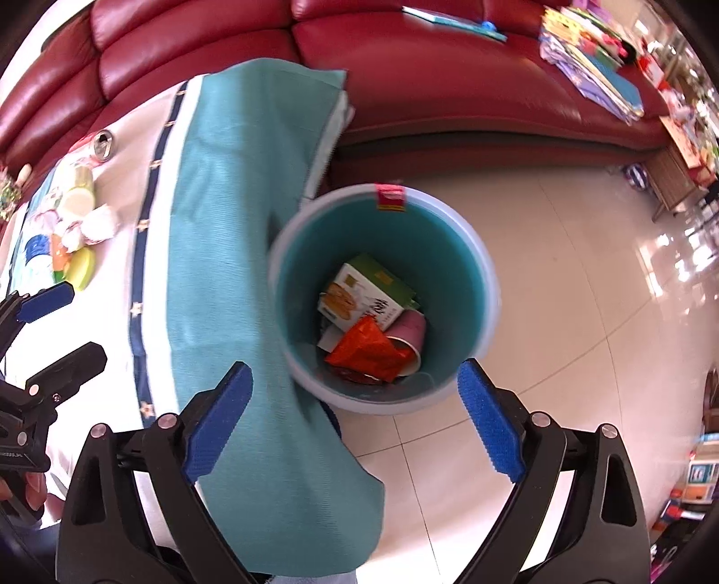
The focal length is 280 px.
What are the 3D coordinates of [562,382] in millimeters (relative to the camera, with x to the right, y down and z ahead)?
(609, 274, 607)

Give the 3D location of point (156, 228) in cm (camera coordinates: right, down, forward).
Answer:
(-19.2, -5.9, 21.2)

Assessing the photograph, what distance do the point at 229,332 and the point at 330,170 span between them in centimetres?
47.6

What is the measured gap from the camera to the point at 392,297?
35.1 centimetres

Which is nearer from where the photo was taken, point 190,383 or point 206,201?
point 190,383

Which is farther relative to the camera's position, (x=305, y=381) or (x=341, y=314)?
(x=341, y=314)

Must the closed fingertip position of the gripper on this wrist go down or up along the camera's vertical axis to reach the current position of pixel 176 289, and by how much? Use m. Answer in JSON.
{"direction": "up", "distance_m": 0.037}

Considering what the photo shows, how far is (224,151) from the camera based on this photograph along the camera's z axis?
0.773 feet

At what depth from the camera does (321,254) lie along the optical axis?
34.9 centimetres

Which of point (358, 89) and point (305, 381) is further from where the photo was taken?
point (358, 89)

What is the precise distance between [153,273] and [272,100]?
0.322m

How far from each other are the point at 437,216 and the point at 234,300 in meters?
0.219

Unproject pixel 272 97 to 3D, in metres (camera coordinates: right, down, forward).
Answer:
(-0.131, -0.303, 0.344)

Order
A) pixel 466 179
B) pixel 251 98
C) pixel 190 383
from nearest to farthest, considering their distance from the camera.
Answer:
1. pixel 190 383
2. pixel 251 98
3. pixel 466 179

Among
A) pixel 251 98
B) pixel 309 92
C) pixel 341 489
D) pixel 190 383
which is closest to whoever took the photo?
pixel 190 383

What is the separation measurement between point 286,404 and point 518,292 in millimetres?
735

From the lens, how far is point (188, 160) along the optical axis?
23.8 centimetres

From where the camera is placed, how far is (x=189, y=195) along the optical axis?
0.222 meters

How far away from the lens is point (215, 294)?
19.1cm

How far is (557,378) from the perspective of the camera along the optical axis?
24.13 inches

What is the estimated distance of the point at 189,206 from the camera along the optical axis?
0.217 meters

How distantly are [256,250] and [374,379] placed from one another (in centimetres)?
25.9

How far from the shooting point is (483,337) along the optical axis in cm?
23.6

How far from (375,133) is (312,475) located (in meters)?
0.521

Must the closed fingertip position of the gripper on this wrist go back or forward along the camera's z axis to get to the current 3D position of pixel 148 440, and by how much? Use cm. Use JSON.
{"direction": "back", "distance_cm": 7.6}

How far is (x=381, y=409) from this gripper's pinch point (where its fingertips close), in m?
0.114

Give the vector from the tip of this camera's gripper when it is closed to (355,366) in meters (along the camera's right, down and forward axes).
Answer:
(0.000, 0.072, 0.249)
